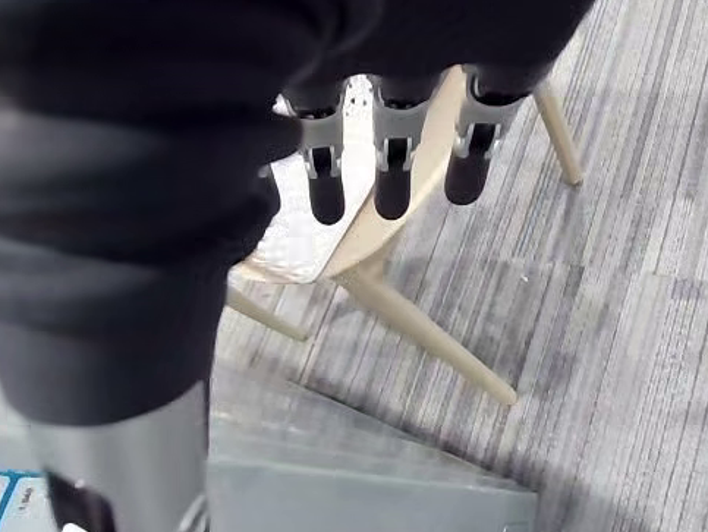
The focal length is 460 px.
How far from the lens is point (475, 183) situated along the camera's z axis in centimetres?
17.1

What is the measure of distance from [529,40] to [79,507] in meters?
0.108

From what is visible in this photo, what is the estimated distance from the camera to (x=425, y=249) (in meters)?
0.734

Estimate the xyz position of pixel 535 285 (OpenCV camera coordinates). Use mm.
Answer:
(233, 26, 623)

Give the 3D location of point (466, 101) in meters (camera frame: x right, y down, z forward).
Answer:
(0.032, -0.047, 0.140)

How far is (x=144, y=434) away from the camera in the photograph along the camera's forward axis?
2.42 inches

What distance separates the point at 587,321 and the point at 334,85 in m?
0.546

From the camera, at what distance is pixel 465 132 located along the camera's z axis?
15.3 centimetres

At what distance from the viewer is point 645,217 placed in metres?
0.594

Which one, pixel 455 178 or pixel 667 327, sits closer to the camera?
pixel 455 178

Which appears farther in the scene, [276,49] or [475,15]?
[475,15]

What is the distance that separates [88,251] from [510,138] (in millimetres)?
766

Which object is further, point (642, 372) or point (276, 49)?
point (642, 372)

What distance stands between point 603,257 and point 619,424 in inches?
7.81

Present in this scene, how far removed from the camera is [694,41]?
66.3 centimetres

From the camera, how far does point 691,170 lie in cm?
59.4

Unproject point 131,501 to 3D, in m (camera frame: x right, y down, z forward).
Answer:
(-0.032, 0.034, 0.063)

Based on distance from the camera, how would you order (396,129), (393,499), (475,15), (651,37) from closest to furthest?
(475,15)
(396,129)
(393,499)
(651,37)

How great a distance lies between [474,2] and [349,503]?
0.230 meters

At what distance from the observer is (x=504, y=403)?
1.861 feet

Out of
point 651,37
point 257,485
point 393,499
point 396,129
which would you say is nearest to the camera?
point 396,129

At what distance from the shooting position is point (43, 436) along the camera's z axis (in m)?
0.058

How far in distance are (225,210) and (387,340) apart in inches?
26.06
